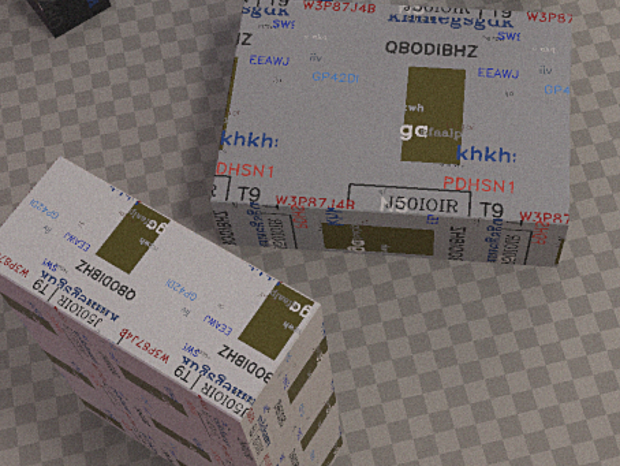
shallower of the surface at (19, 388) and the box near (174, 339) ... the box near (174, 339)
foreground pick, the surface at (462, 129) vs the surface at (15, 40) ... the surface at (462, 129)
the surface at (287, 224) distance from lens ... 0.726 m
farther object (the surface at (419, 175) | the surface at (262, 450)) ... the surface at (419, 175)
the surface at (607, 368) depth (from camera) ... 0.706 m
